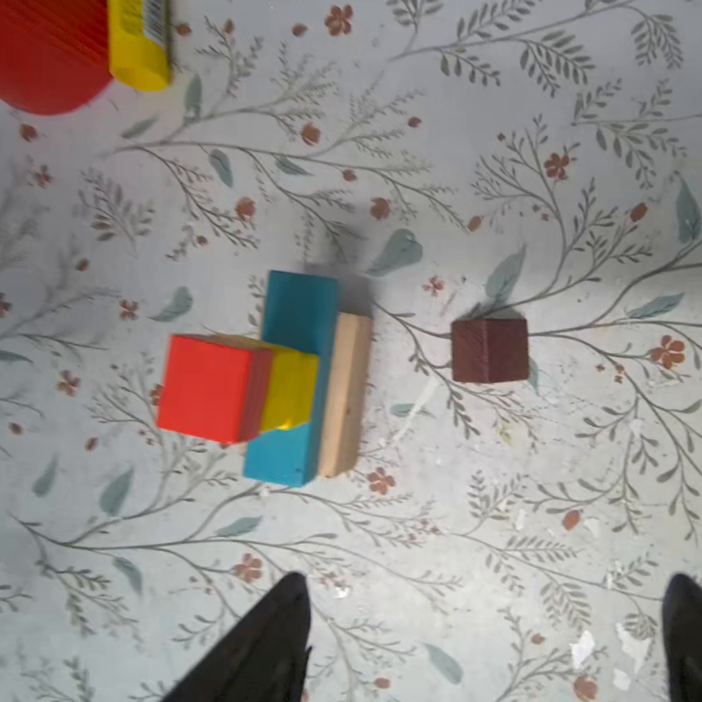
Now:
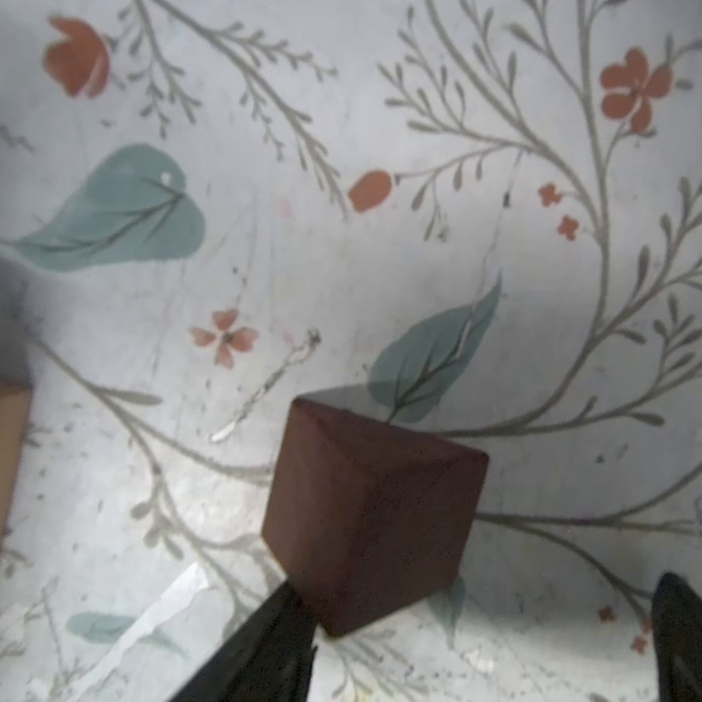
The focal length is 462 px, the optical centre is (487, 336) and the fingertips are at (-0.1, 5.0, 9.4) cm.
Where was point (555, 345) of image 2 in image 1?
[550, 260]
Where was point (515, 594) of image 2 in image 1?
[558, 365]
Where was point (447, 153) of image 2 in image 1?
[497, 204]
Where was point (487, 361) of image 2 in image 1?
[526, 272]
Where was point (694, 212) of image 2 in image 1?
[589, 199]
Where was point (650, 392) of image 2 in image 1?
[592, 268]
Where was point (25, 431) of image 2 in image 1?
[371, 335]
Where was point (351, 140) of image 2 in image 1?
[465, 209]
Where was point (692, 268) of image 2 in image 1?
[595, 218]
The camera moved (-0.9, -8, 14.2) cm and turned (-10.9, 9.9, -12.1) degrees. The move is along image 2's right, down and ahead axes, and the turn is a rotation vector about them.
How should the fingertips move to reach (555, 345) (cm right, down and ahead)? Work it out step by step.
Match in image 1: (550, 260)
Lens distortion: small, but non-square pixels can throw off triangulation
Depth by eye ≈ 9.1 cm
Right of the camera = (x - centre x) * depth / focal length = (555 - 487) * 9.1 / 462 = 1.3 cm
Down from the camera = (y - centre y) * depth / focal length = (345 - 336) * 9.1 / 462 = 0.2 cm
From the fingertips = (right, down, depth) - fingertips = (1.3, 0.2, 9.1) - (-0.1, 5.0, 9.4) = (1.4, -4.8, -0.3) cm
Is that point where the fingertips would close? no
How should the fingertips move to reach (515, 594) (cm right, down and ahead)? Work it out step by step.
Match in image 1: (558, 365)
Lens distortion: small
Without the rotation = (558, 365) rotated by (10.9, -9.9, 12.1) degrees = (480, 283)
Shift in y = 283 - 594 = -311 px
Pixels from centre = 283 - 336 = -53 px
Depth = (focal length * move down - pixels from centre * move ahead) / shift = (462 * (-8) - (-53) * 14.2) / (-311) = (-3696 - (-752.6)) / (-311) = -2943.4 / (-311) = 9.5 cm
Right of the camera ≈ 0.6 cm
Down from the camera ≈ 5.0 cm
From the fingertips = (right, down, depth) - fingertips = (0.6, 5.0, 9.5) - (-0.1, 5.0, 9.4) = (0.7, 0.0, 0.1) cm
Is that point where the fingertips would close? yes
